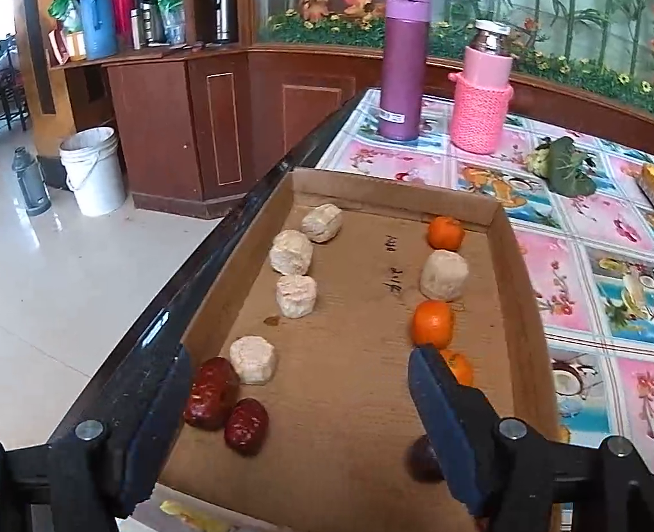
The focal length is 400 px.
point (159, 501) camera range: 165 mm.
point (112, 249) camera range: 1495 mm.
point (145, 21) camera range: 1349 mm.
